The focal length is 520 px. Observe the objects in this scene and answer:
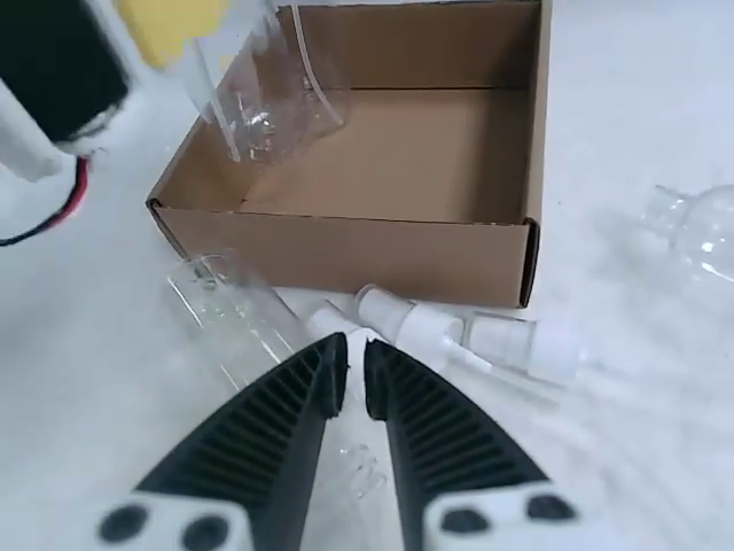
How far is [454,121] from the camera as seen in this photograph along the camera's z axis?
0.361 metres

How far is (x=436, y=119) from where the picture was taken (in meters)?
0.364

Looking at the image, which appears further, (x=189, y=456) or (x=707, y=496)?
(x=707, y=496)

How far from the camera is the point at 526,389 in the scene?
23.6 cm

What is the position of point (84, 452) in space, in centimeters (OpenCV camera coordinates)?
(-13.7, 8.3, 24.4)

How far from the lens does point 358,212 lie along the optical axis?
322 mm

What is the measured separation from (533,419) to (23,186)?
0.367 metres

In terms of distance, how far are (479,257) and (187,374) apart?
0.511 ft

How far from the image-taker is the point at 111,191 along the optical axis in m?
0.353

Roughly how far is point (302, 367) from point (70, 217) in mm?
289

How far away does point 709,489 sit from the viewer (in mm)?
201

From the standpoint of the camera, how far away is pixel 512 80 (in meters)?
0.363

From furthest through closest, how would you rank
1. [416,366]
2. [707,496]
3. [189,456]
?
[707,496] > [416,366] > [189,456]

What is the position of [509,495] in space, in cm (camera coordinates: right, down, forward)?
(2.0, 3.3, 7.8)

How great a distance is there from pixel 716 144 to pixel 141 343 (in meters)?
0.353

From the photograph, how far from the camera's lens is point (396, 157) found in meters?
0.348

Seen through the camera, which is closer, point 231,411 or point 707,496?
point 231,411
